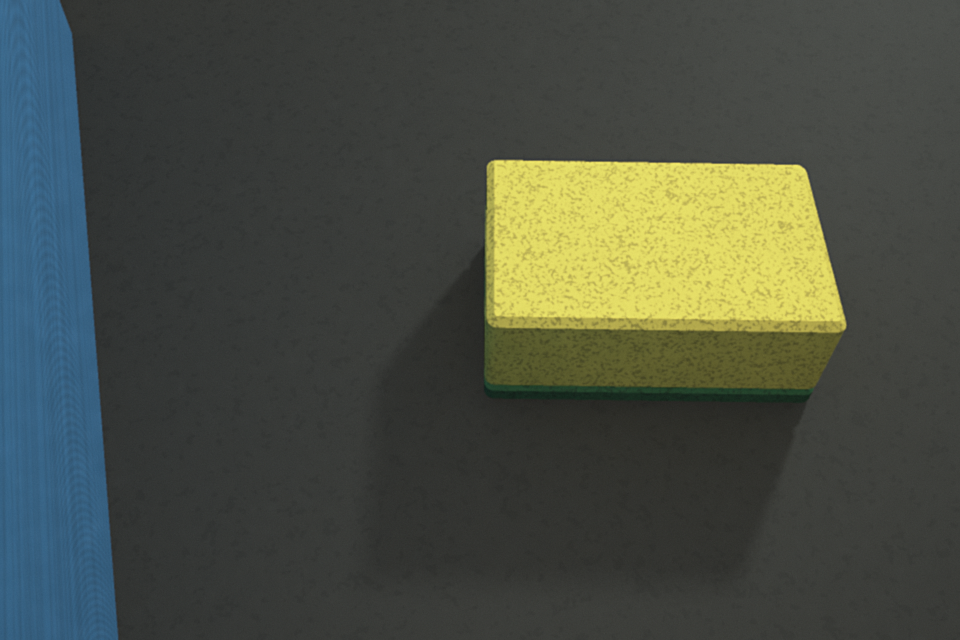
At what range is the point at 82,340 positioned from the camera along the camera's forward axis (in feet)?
0.877

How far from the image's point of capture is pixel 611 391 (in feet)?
0.888

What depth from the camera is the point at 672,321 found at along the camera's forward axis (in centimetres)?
24.7

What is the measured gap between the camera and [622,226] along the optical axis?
26.5 cm

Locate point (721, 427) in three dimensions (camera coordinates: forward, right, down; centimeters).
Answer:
(27.1, 6.5, 2.9)

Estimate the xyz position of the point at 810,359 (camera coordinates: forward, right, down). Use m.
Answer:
(0.258, 0.084, 0.010)

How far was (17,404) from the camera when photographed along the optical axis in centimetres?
19.5

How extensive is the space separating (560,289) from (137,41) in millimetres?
203

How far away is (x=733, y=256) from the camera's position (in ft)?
0.852

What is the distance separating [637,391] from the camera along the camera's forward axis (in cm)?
27.1

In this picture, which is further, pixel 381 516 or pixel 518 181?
pixel 518 181

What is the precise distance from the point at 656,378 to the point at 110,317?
0.509 feet

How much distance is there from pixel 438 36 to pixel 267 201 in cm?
9.8

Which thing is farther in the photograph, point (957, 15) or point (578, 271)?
point (957, 15)

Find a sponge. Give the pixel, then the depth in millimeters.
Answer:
(655,282), 254 millimeters

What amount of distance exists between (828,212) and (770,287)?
79 millimetres

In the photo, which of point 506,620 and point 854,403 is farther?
point 854,403

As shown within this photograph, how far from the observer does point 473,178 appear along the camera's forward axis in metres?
0.325
